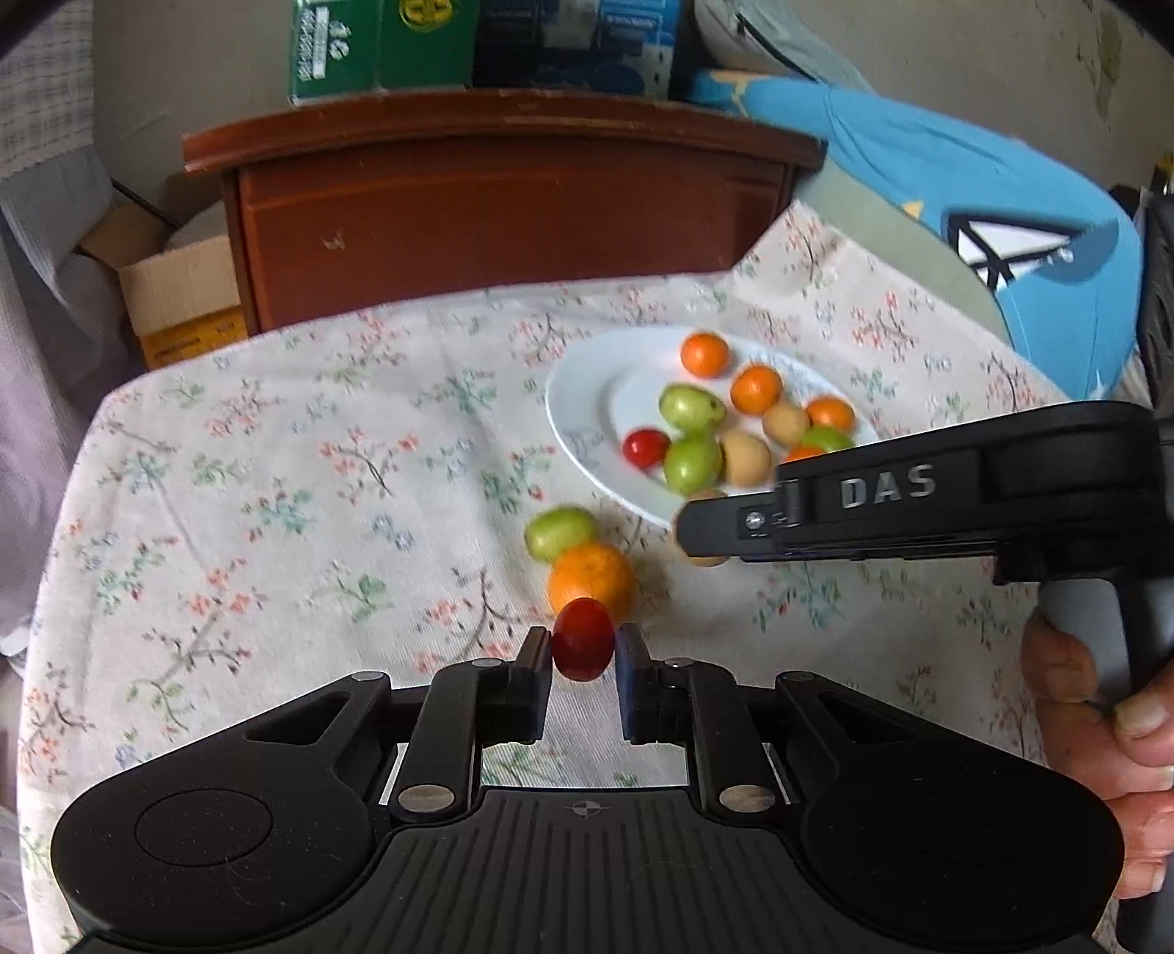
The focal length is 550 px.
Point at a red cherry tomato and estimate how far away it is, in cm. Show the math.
Location: (585, 637)
Endpoints: (582, 597), (582, 681)
Apparent size = 681 - 597 = 84 px
Actual size: about 2.3 cm
Depth = focal length * actual size / apparent size = 550 * 2.3 / 84 = 15.1 cm
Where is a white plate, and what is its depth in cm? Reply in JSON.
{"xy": [605, 389], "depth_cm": 32.0}
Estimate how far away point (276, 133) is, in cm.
23.0
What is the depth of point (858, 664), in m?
0.209
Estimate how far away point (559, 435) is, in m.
0.270
